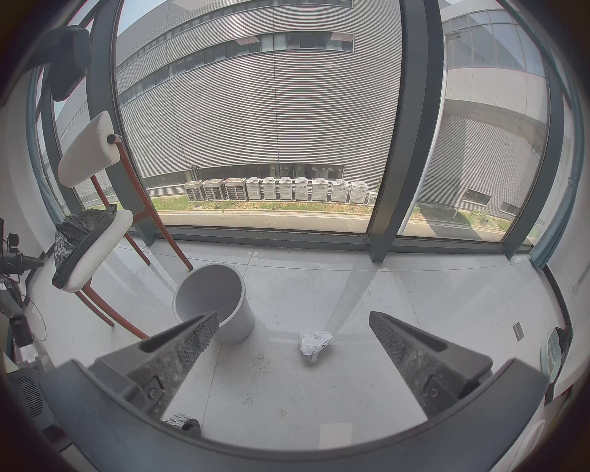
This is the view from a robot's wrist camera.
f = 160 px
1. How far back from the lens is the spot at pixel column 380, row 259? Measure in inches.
30.2 inches
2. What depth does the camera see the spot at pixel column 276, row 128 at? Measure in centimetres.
57.4 centimetres
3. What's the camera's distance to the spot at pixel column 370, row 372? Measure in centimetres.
41.5 centimetres
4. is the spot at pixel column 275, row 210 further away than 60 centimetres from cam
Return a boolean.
true
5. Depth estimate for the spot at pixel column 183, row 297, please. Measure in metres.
0.428 metres
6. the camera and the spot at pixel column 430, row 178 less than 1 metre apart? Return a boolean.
true
